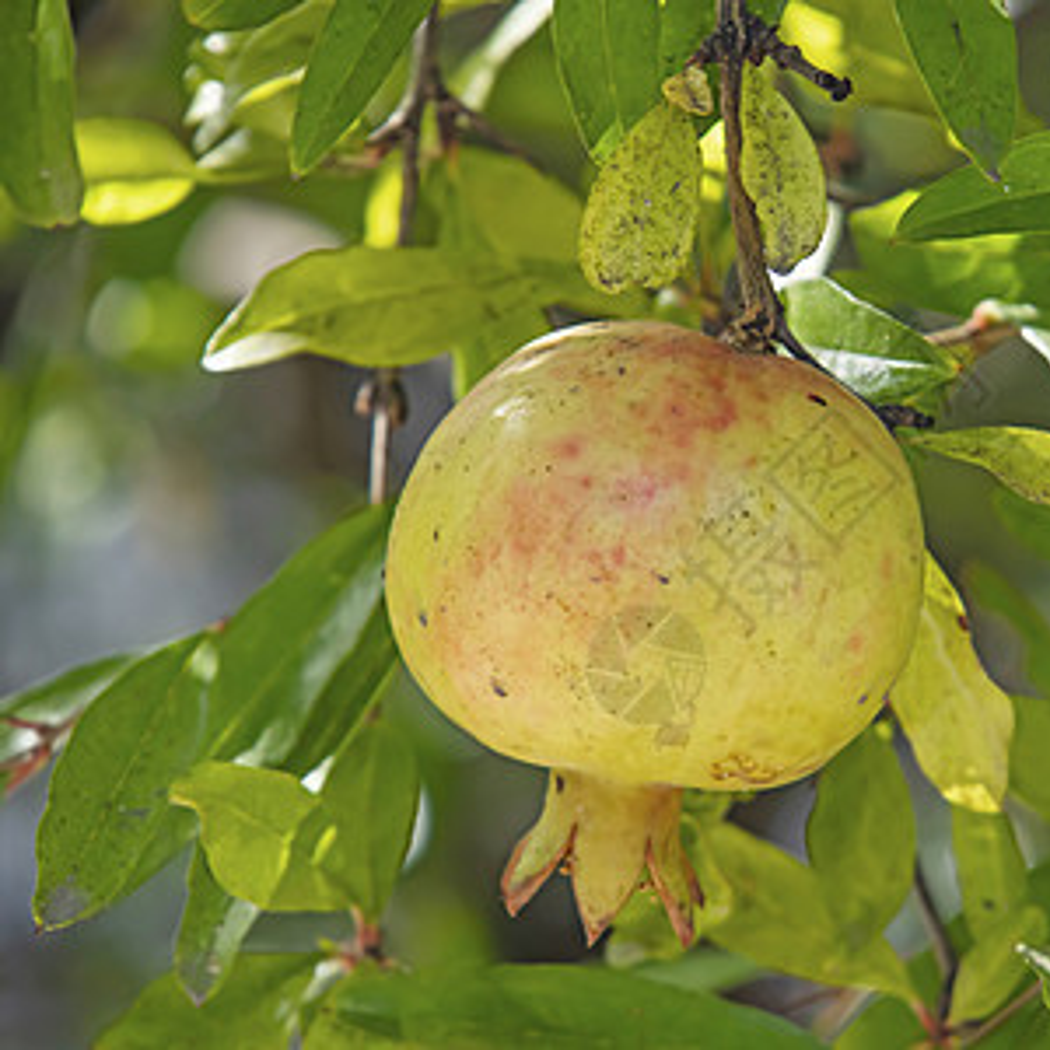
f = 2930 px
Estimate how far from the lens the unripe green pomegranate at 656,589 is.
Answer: approx. 39.9 cm
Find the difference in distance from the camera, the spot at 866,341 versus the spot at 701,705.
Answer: approx. 7.4 cm
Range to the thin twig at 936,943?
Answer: approx. 54.5 cm
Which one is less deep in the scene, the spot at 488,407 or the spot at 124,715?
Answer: the spot at 488,407
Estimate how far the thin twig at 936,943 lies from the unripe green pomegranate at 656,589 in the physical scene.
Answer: approx. 16.8 cm
